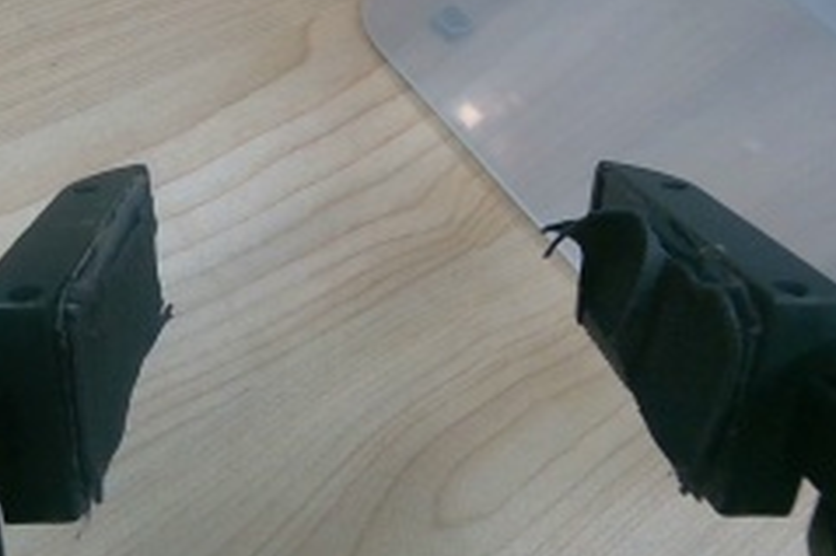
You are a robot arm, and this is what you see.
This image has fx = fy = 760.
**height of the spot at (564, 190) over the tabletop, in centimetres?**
1.7cm

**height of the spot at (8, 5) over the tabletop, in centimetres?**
0.0cm

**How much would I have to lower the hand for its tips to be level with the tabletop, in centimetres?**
5.9cm

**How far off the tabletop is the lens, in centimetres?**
16.0cm

